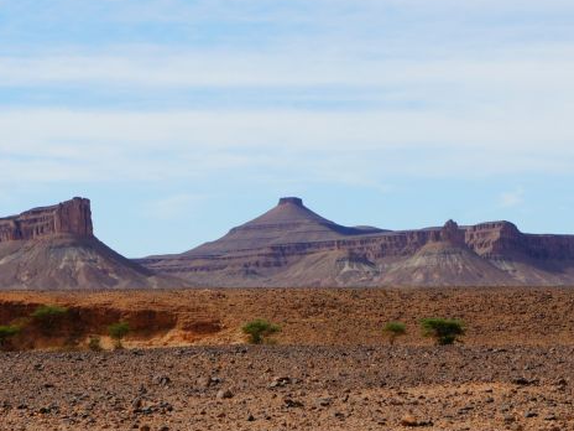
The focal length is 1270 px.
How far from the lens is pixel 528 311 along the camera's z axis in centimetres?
5714

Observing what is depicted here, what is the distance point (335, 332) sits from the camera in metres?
51.2

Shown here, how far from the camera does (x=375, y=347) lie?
33.7 meters

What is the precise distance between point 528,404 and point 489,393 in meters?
1.47

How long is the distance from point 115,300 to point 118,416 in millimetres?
42846

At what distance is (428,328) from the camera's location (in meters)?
45.2

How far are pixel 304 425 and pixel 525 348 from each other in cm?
1525

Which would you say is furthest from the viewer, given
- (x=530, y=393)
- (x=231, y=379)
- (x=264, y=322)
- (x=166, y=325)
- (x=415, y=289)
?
(x=415, y=289)

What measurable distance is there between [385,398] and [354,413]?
6.39ft

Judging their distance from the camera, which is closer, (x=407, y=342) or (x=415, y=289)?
(x=407, y=342)

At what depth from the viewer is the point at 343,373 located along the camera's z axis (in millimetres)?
25019

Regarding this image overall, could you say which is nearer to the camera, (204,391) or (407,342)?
(204,391)

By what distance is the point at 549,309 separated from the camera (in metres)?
58.1

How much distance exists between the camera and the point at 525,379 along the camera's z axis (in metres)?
22.5

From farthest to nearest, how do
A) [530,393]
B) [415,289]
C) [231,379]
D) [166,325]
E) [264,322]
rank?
[415,289]
[166,325]
[264,322]
[231,379]
[530,393]

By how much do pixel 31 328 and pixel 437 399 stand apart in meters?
35.6

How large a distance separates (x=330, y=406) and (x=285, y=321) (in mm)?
33200

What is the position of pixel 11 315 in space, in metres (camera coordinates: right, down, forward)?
(-12.37, 4.48, 57.03)

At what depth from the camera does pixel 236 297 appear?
197 feet

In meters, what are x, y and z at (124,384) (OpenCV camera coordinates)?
(-3.08, 3.20, 24.10)

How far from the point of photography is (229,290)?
67.2m

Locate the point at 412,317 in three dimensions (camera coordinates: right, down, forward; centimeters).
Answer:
(540, 439, 5477)

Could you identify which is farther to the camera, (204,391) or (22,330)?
(22,330)
